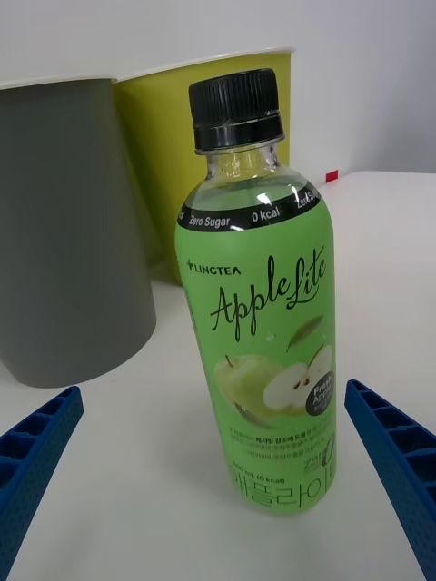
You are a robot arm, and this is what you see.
(1) What's the depth of the spot at pixel 53,22 in this frame? [millimeters] No need to be exact. Spell it out.
Solution: three hundred seventy-two millimetres
(2) What's the depth of the spot at pixel 167,210 in this frame? [millimeters] No need to be exact. Spell it out.
Solution: three hundred eighty-seven millimetres
(3) What's the depth of the bottle near 259,345 in this frame? [millimeters] No need to be exact. Spell it out.
Solution: one hundred thirty-five millimetres
(4) What's the depth of the spot at pixel 267,397 in this frame? [millimeters] No need to be exact. Spell it out.
Solution: one hundred forty-seven millimetres
(5) What's the depth of the spot at pixel 251,233 in this frame? [millimeters] No need to be exact. Spell it out.
Solution: one hundred sixteen millimetres
(6) What's the depth of the spot at pixel 404,378 in this frame? [millimeters] No need to be exact. Spell it out.
Solution: two hundred sixty-one millimetres
